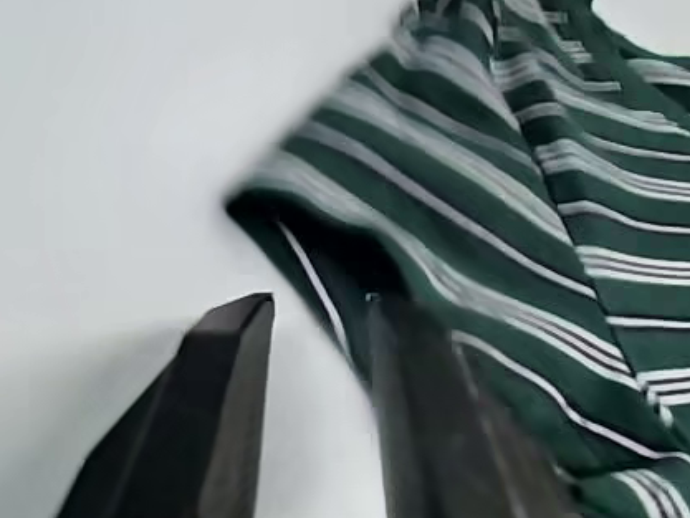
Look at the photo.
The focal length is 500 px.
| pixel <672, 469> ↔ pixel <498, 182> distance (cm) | 8.7 |
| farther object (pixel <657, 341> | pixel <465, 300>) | pixel <657, 341> |
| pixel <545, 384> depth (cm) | 13.6 |
